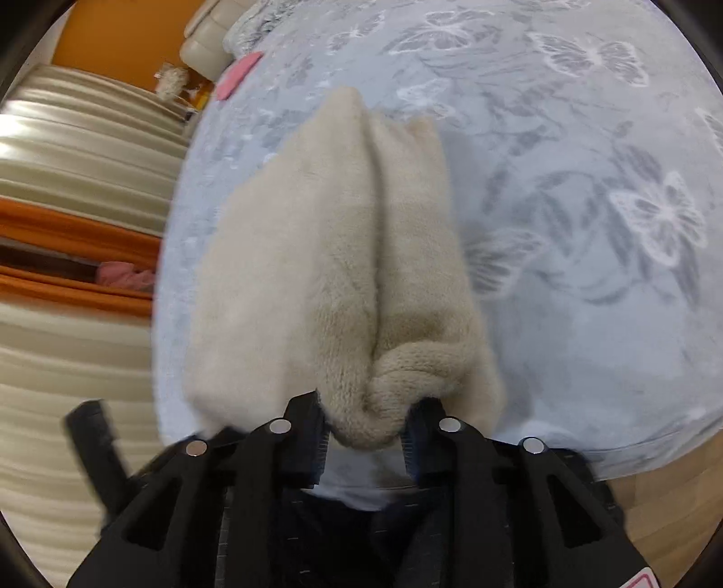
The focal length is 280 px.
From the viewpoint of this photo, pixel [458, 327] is 109 mm away.
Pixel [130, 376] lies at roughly 941 mm from the camera.
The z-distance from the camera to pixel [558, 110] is 124 mm.
